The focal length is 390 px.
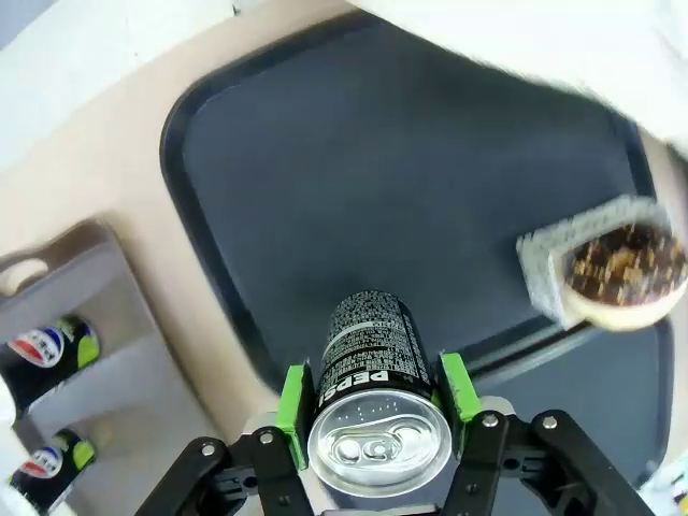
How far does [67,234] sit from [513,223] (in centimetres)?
33.6

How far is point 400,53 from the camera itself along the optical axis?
0.230m

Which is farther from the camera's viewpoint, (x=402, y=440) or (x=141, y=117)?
(x=141, y=117)

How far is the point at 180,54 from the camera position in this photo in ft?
0.759

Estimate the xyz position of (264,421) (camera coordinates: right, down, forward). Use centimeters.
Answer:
(-2.6, 4.4, 11.0)

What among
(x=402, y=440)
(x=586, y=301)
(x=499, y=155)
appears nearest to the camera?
(x=402, y=440)

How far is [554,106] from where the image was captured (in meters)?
0.236

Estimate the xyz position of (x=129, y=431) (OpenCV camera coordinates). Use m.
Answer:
(-0.208, 0.144, 0.303)

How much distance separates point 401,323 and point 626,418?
0.306 metres

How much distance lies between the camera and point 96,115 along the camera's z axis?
240 mm

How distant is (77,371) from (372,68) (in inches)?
12.39

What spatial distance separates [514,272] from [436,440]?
0.185 m

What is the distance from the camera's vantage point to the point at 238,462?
0.306 feet

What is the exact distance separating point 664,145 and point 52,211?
1.719 feet

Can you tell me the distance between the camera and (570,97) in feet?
0.768

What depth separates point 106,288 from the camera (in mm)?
270

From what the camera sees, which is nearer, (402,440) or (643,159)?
(402,440)

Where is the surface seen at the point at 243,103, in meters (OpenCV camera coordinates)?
(-0.074, -0.118, 0.239)

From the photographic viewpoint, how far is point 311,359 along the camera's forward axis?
28.1 centimetres

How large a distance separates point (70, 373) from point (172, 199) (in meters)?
0.157

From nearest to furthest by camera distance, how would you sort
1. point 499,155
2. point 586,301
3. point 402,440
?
1. point 402,440
2. point 586,301
3. point 499,155

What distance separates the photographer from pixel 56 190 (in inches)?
9.98

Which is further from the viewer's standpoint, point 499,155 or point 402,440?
point 499,155
